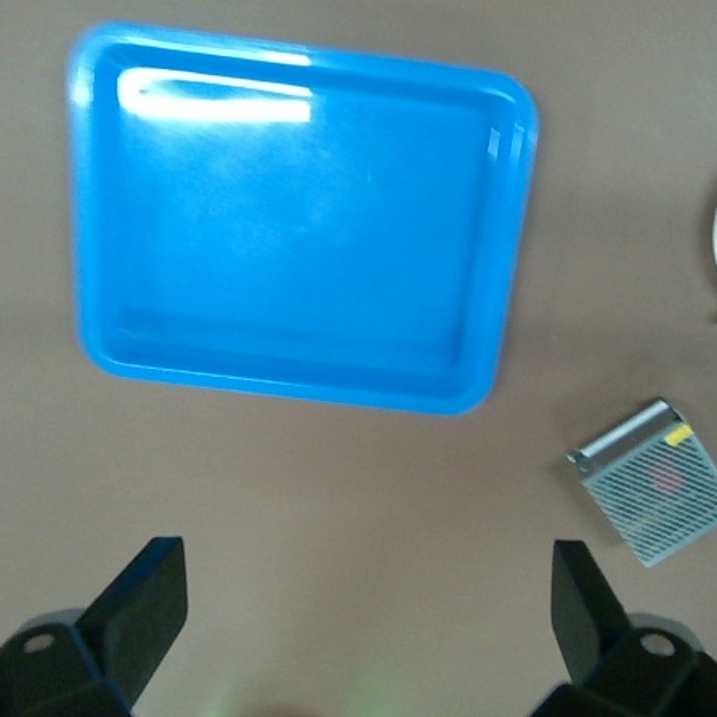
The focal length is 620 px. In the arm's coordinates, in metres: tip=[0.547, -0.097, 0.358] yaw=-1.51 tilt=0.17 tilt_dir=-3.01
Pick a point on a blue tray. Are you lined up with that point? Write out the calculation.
Blue tray: at (300, 212)
Going straight down, the gripper lands at: (388, 301)
Offset right in the image ≈ -0.068 m
Offset up in the image ≈ 0.075 m
Image right, in the arm's axes = (cos(yaw), sin(yaw)) = (cos(-1.51), sin(-1.51)) = (0.061, -0.998)
Image up, in the arm's axes = (-sin(yaw), cos(yaw)) = (0.998, 0.061)
Move = offset right · image right + offset up · image up = -0.068 · (0.061, -0.998) + 0.075 · (0.998, 0.061) = (0.071, 0.072) m
Goal = tip + move = (0.547, -0.097) + (0.071, 0.072) = (0.618, -0.025) m
Length of the move = √(0.071² + 0.072²) = 0.101 m
Lined up (within 0.02 m)? 0.101 ≥ 0.02, so no
